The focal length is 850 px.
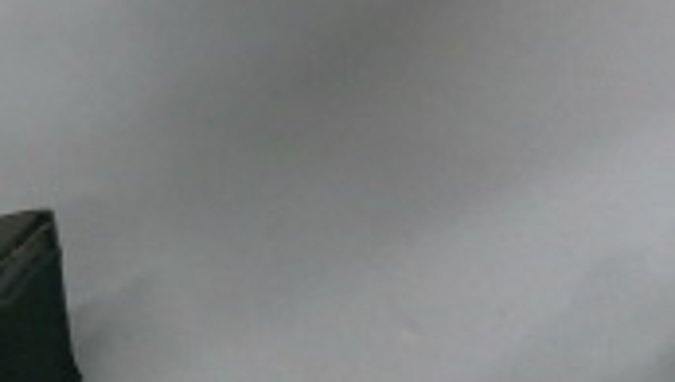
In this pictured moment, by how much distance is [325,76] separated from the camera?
124 millimetres

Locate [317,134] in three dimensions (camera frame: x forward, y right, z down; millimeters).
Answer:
(119, -3, -8)

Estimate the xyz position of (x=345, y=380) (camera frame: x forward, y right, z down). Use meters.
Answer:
(0.101, 0.001, 0.023)

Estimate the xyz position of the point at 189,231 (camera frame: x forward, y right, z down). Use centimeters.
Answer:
(11.1, -1.9, 0.6)

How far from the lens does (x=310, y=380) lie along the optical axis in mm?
101

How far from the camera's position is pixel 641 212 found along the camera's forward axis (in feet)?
0.370

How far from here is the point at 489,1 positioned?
0.131 m

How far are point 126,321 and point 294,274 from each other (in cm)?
2.2

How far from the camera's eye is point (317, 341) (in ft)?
0.341

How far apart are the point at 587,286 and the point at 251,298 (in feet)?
0.141

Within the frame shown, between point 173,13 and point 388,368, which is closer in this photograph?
point 388,368

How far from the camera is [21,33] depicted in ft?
0.419

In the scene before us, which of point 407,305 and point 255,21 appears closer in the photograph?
point 407,305

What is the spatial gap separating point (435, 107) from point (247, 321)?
0.041 m

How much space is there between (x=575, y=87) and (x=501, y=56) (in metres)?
0.012

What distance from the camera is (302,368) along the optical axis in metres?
0.102

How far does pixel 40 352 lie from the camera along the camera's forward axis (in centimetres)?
8.4

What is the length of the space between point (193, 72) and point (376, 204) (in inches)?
1.32

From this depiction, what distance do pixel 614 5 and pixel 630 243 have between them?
0.132ft

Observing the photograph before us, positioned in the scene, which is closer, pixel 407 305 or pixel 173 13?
pixel 407 305

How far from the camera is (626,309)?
0.106 meters
